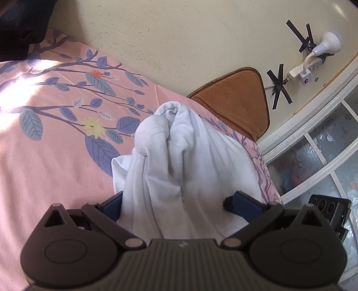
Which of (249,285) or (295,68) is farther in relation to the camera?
(295,68)

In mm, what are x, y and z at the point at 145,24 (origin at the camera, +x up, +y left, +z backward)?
(270, 78, -265)

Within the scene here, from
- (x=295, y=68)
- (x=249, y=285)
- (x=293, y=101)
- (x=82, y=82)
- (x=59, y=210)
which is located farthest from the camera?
(x=293, y=101)

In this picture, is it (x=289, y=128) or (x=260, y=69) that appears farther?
(x=289, y=128)

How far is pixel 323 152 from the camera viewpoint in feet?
1.76

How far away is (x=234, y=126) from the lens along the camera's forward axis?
56.9 cm

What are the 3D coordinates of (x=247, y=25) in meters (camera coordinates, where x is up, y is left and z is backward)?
(0.317, -0.162, -0.300)

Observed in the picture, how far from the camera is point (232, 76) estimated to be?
414 mm

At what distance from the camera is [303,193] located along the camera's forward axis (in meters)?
0.55

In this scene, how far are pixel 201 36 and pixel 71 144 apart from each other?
350 millimetres

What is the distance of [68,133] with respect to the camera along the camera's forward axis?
14.1 centimetres

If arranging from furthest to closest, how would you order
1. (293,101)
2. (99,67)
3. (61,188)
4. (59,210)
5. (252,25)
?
(293,101) > (252,25) > (99,67) > (61,188) > (59,210)

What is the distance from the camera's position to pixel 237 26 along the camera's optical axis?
0.984 ft

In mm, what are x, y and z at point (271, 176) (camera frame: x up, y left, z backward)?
(-114, -429, -722)

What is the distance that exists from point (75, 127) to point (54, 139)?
0.03 meters

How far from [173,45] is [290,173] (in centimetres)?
69.8

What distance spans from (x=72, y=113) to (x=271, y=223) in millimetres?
210

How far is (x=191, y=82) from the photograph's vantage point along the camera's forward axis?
0.42m

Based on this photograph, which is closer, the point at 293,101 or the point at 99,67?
the point at 99,67

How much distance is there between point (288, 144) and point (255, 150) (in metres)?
0.23

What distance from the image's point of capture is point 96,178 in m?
0.14

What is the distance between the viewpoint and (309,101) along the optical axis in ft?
1.90

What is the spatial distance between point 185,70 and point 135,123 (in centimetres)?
23.8
